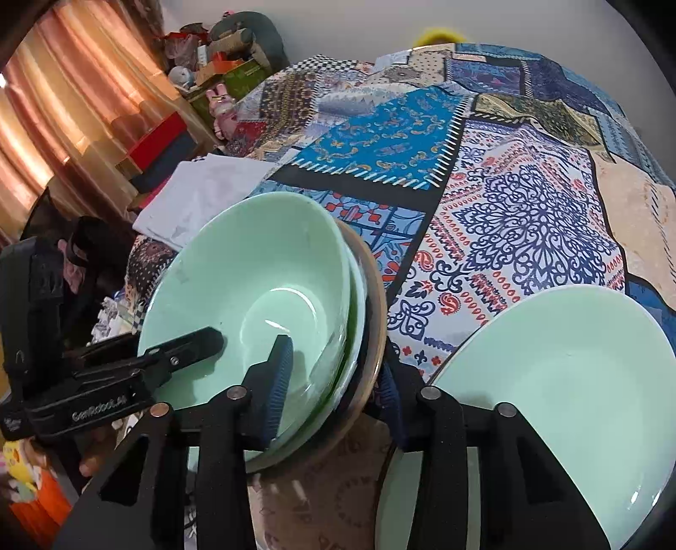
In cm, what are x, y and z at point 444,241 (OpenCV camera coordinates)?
(8.0, -2.8, 17.0)

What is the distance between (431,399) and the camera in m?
0.07

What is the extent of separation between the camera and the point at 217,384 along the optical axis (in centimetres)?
14.2

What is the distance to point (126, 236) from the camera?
3.632 ft

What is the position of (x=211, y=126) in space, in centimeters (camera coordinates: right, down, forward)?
(-73.4, -95.1, 127.8)

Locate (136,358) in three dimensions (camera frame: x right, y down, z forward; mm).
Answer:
(-104, 41, 106)

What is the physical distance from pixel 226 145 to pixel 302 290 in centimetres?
86.0

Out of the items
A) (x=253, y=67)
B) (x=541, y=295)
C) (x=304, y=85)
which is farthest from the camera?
(x=253, y=67)

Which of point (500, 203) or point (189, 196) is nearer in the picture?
point (500, 203)

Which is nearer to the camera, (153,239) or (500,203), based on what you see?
(500,203)

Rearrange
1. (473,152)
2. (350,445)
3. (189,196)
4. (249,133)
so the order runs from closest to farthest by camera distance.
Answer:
(350,445) < (473,152) < (189,196) < (249,133)

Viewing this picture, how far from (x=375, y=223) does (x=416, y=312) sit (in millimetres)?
84

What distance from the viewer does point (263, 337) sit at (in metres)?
0.15

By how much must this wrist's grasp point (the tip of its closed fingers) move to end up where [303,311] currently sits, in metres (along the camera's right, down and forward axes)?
(-0.016, -0.020, 0.014)

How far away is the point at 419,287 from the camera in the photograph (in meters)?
0.16

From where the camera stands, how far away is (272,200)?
136 mm

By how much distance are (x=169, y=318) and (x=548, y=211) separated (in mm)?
278

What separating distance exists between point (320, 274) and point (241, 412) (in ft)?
0.27

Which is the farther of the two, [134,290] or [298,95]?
[298,95]

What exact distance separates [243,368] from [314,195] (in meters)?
0.17

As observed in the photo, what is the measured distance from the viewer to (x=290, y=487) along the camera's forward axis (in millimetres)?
107

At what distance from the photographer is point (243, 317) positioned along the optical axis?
162mm

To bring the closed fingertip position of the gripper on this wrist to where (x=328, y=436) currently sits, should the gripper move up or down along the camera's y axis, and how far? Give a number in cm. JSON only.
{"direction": "down", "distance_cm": 1.9}

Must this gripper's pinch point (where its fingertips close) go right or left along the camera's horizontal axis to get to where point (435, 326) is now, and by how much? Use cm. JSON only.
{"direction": "right", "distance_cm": 5.8}

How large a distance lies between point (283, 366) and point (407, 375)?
0.150 ft

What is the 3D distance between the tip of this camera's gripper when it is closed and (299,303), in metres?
0.04

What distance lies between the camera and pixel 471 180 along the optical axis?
0.646 feet
